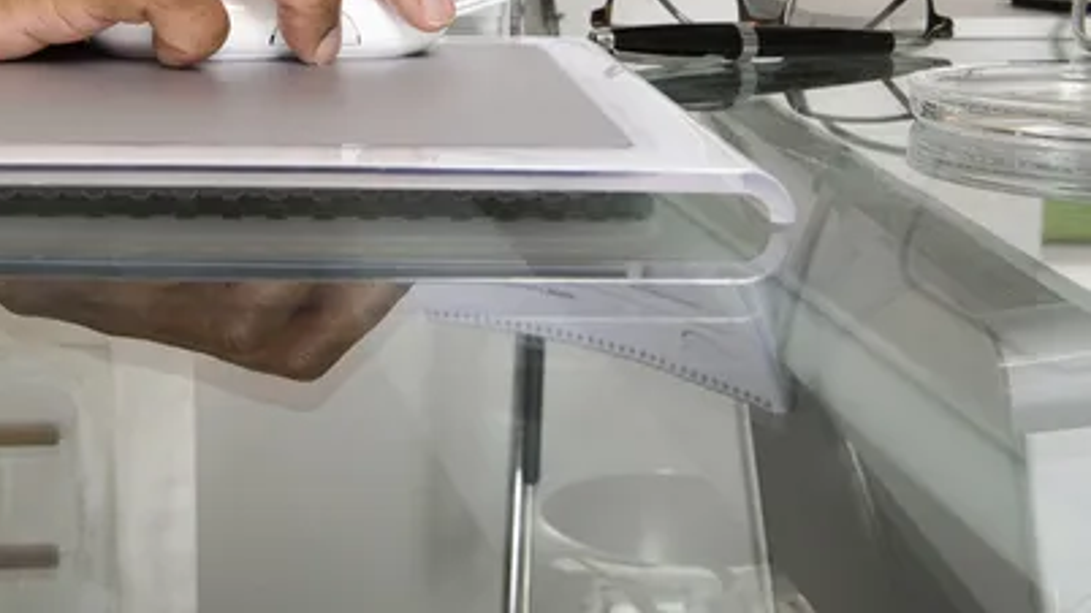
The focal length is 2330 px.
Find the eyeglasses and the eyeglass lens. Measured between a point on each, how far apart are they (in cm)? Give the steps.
Eyeglasses: pixel (796, 9), depth ≈ 92.5 cm
Eyeglass lens: pixel (861, 4), depth ≈ 94.4 cm
Difference in the image plane ≈ 3.1 cm
Depth difference = 94.4 - 92.5 = 1.9 cm
Straight-line distance = sqrt(difference in the image plane^2 + depth difference^2) = sqrt(3.1^2 + 1.9^2) = 3.6 cm
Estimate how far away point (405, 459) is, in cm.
51.1
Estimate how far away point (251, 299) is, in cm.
54.4
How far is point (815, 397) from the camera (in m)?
0.514
